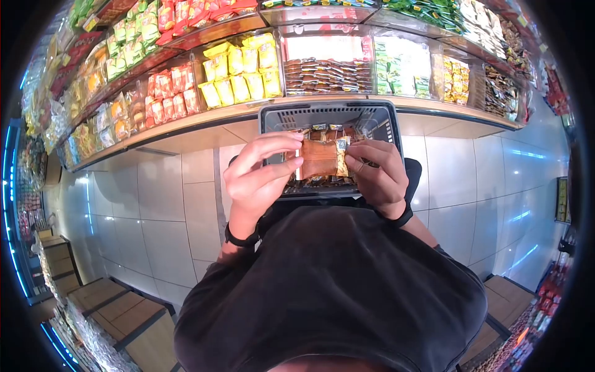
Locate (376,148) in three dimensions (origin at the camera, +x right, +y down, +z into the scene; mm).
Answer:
(101, -45, 209)

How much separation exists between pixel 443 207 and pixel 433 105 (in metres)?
0.90

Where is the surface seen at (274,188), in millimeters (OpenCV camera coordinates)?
(-22, 3, 251)

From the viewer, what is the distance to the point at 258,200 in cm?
25.0

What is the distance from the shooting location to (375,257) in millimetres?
233

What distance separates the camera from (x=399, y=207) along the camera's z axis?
305mm

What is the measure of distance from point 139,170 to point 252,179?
1663 millimetres

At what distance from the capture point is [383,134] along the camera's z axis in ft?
2.13

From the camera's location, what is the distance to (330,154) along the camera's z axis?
228 millimetres

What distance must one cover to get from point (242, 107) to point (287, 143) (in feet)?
1.55

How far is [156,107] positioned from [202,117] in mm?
216

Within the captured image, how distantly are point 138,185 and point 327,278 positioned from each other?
1.75 meters

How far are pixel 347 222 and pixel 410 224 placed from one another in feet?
0.42

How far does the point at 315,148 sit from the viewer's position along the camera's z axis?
0.23 metres

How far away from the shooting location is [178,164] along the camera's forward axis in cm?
123.1

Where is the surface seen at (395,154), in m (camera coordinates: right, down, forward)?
(0.128, -0.040, 0.209)

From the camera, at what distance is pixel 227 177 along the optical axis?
0.716 feet

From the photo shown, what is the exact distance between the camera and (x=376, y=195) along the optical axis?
252mm
